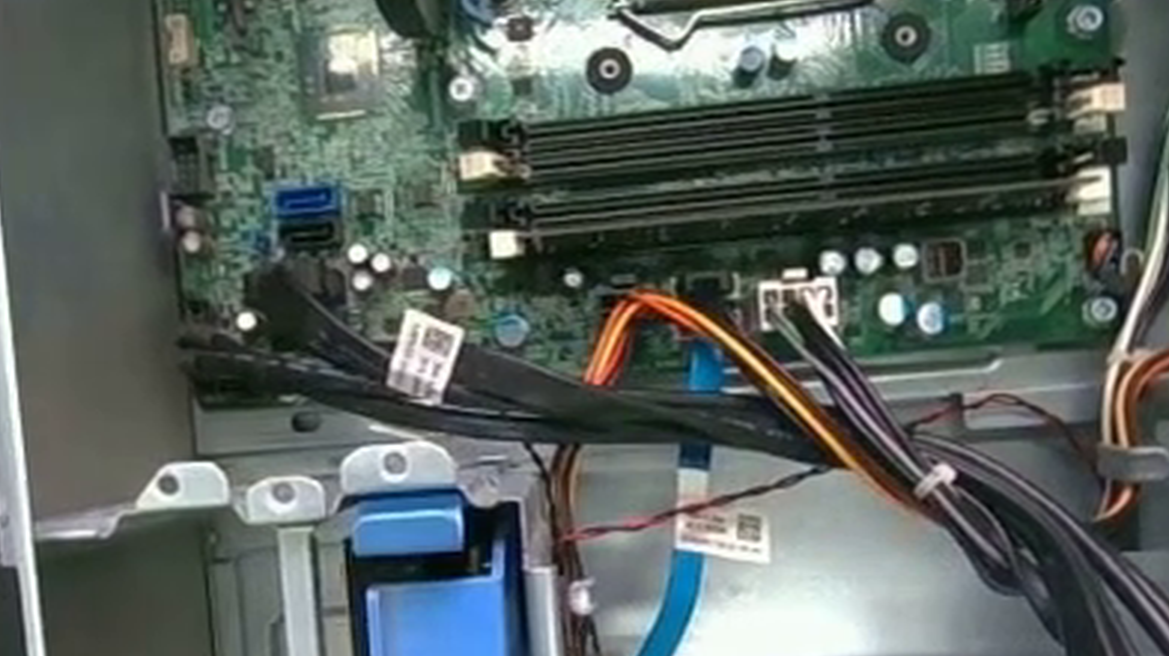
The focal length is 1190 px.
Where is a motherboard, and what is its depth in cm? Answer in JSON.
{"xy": [535, 40], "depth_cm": 31.2}
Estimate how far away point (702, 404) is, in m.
0.268
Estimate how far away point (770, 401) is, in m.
0.270
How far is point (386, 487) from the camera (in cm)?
18.1
